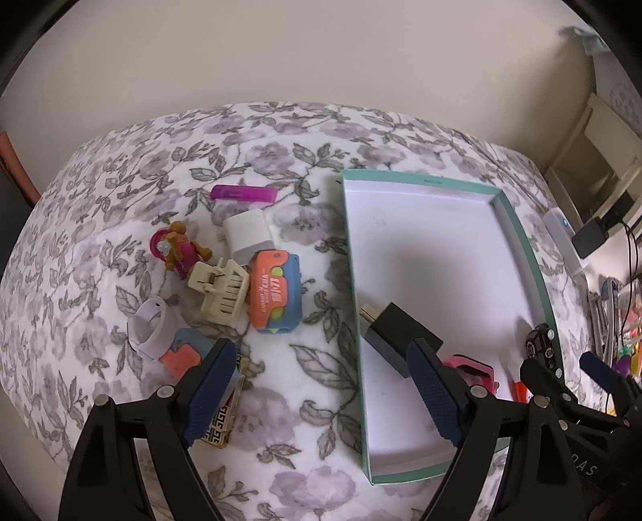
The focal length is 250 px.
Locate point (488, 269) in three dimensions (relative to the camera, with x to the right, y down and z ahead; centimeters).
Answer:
(18.9, -0.7, 23.1)

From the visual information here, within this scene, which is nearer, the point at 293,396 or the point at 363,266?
the point at 293,396

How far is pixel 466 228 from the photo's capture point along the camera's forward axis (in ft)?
0.835

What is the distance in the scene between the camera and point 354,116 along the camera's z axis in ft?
1.178

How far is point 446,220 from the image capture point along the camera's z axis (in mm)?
258

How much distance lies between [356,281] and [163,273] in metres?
0.196

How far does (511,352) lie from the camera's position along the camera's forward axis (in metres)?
0.189

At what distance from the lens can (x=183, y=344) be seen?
0.557 ft

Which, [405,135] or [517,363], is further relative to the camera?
[405,135]

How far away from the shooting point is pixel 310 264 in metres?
0.230

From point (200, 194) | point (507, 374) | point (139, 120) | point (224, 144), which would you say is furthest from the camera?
point (139, 120)

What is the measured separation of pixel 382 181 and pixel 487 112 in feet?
1.189

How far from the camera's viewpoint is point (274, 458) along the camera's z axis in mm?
153

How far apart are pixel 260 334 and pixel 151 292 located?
5.05 inches

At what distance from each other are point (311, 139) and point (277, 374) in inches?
12.19

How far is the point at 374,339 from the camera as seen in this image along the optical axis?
0.177 metres

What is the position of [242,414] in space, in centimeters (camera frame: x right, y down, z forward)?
(-6.2, 11.1, 16.8)
